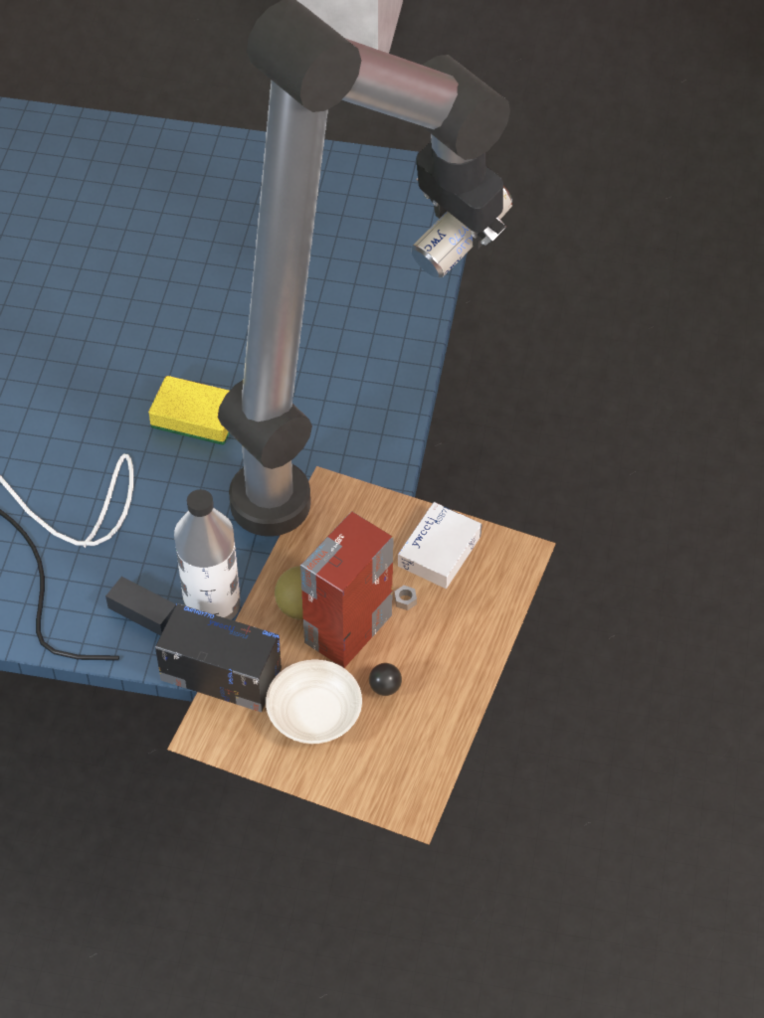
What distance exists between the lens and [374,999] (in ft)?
8.796

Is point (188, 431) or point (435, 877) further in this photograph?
point (435, 877)

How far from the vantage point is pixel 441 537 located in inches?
93.77

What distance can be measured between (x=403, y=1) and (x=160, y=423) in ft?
5.801

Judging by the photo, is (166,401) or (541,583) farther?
(541,583)

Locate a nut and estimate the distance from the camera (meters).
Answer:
[405,592], 2.358 meters

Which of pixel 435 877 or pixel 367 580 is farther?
pixel 435 877

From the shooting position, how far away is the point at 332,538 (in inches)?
86.82

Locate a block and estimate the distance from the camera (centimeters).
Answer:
[139,605], 232.0 centimeters

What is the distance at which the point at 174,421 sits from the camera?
249.0 centimetres

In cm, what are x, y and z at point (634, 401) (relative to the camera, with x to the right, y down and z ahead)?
(44.3, -19.0, 332.7)

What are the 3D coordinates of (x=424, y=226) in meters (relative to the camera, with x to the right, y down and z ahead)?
(0.061, -0.410, 2.741)

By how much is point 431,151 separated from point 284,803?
1106 millimetres

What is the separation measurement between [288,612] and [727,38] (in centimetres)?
209.8

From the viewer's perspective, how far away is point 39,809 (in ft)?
9.359

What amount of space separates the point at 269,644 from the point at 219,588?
0.100 m

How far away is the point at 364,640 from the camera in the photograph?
230.9 centimetres

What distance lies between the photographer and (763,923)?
275.3 centimetres

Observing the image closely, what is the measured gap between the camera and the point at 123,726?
2.938 m
